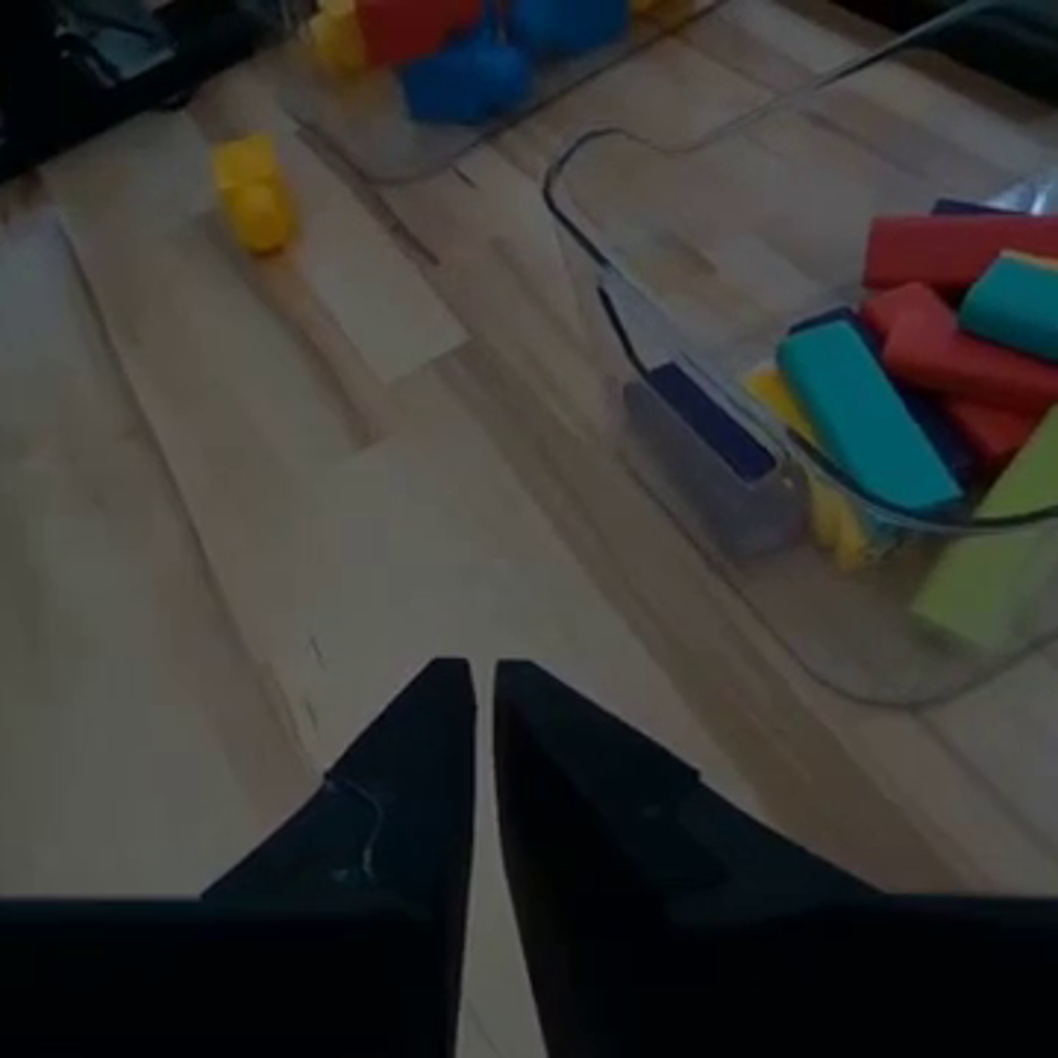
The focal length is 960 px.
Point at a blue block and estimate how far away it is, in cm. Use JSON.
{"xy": [874, 439], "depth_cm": 27.8}
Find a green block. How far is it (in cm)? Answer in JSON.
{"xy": [991, 571], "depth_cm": 25.8}
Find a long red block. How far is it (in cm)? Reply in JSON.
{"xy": [938, 357], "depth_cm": 29.1}
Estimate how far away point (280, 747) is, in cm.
30.7
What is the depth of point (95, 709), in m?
0.33
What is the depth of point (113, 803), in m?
0.31
